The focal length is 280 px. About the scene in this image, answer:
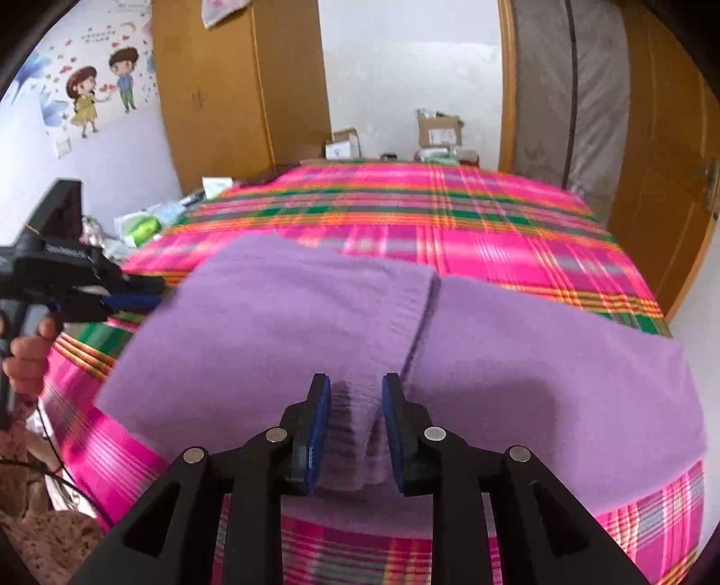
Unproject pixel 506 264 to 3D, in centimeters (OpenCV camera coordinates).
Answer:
(15.7, -4.7, 26.4)

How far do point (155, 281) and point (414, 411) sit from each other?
22.0cm

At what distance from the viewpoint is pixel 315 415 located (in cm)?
9.1

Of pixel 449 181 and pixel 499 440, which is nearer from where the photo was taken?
pixel 499 440

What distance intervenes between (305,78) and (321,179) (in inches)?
42.72

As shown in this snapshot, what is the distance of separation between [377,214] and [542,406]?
1.011ft

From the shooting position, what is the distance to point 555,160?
47.75 inches

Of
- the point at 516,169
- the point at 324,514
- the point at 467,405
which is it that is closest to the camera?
the point at 324,514

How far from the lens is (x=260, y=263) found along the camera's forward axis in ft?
0.768

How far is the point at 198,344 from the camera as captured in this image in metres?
0.175

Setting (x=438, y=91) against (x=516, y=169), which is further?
(x=516, y=169)

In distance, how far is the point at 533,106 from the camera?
3.439 feet

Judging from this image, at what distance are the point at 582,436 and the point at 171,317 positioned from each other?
1.014 feet

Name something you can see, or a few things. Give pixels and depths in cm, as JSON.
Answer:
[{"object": "purple garment", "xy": [314, 315], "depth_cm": 18.7}]

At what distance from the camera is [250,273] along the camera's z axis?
0.745 ft

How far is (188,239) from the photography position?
376 mm

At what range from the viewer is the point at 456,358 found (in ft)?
0.526

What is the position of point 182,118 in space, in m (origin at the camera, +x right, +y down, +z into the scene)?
(-0.956, -1.035, 1.013)
